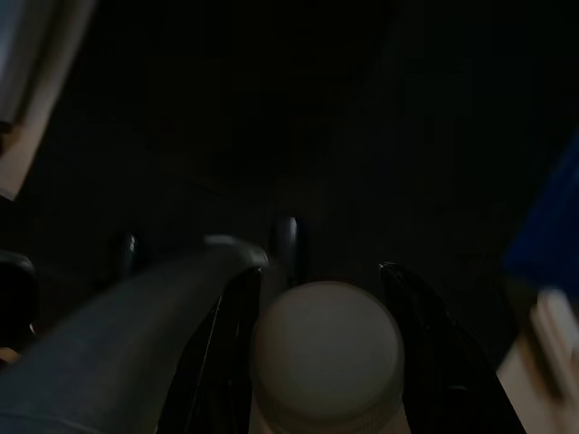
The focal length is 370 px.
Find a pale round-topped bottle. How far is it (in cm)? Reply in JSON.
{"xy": [326, 356], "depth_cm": 7.8}
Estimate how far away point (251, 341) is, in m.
0.09
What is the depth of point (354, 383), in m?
0.07
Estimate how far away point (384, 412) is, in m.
0.08
